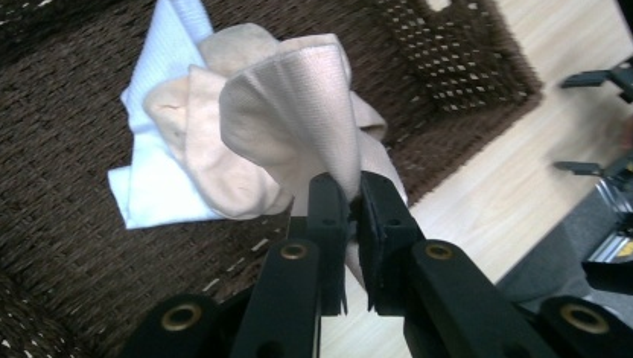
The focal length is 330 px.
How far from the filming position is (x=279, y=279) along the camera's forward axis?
0.062 meters

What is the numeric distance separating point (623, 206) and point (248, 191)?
1.741m

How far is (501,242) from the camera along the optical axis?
0.376 m

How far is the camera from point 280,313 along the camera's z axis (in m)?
0.054

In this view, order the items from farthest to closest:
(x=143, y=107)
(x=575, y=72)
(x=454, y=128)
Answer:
1. (x=575, y=72)
2. (x=454, y=128)
3. (x=143, y=107)

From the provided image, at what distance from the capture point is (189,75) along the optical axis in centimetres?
23.4

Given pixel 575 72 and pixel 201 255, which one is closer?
pixel 201 255

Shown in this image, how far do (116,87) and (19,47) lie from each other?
0.068 metres

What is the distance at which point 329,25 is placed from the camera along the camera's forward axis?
1.011 ft

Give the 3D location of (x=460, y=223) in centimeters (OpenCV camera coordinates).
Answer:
(15.7, 4.8, 36.0)

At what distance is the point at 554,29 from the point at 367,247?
445mm

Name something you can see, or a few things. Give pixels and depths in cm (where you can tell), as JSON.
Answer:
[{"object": "peach cloth", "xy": [299, 110]}, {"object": "white cloth", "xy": [146, 186], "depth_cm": 25.7}]

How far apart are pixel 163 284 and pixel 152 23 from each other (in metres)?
0.205

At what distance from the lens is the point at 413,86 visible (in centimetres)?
33.1

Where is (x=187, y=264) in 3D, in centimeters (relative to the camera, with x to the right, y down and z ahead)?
(-10.9, 7.2, 27.9)

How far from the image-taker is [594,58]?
40.6 centimetres

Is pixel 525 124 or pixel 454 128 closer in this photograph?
pixel 454 128

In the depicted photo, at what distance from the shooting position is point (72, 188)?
10.04 inches
